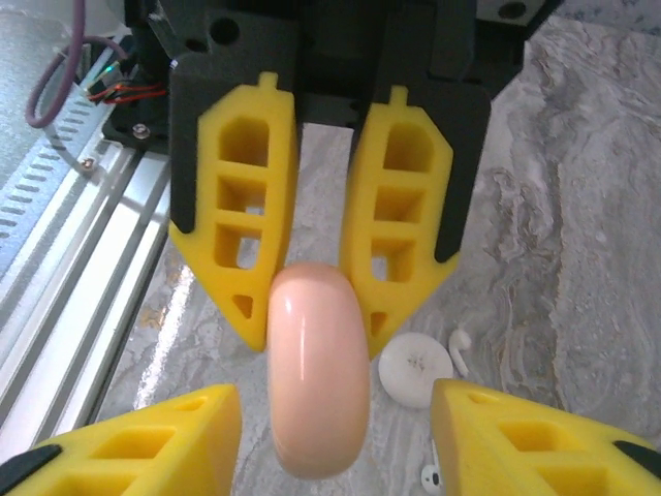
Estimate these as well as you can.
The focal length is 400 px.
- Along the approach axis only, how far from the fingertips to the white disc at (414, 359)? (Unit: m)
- 0.138 m
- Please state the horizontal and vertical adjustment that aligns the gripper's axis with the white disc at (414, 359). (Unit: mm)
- right by 54 mm and down by 106 mm
